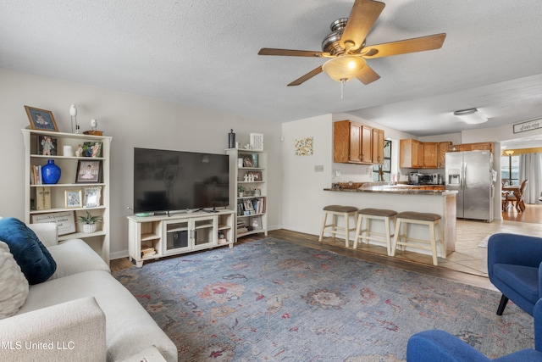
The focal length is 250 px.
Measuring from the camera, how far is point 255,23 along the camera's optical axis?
73.5 inches

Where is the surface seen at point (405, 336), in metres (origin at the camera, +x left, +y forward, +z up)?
(-0.95, 1.75, -1.09)

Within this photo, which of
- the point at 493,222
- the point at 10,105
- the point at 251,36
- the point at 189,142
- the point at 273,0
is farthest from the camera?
the point at 493,222

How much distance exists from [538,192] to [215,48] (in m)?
12.7

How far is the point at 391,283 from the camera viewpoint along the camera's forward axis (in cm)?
261

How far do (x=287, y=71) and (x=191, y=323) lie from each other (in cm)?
254

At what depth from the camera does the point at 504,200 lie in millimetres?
7703

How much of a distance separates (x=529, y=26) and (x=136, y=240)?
430 centimetres

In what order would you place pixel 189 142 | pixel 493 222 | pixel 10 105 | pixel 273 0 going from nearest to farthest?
pixel 273 0, pixel 10 105, pixel 189 142, pixel 493 222

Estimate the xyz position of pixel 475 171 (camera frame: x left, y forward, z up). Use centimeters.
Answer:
(-512, 620, 23)

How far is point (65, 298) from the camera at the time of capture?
141 centimetres

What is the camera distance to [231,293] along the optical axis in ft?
7.82

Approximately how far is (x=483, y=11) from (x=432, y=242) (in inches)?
101

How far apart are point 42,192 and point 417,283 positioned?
165 inches

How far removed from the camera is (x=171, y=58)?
2432 millimetres

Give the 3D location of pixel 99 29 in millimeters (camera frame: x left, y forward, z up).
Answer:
(1342, 1940, 1187)

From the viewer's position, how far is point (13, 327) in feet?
2.68

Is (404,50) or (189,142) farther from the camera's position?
(189,142)

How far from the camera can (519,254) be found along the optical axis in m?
1.94

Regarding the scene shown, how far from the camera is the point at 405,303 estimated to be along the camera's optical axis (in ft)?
7.22

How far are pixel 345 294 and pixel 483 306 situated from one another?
1.15 metres

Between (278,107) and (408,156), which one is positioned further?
(408,156)
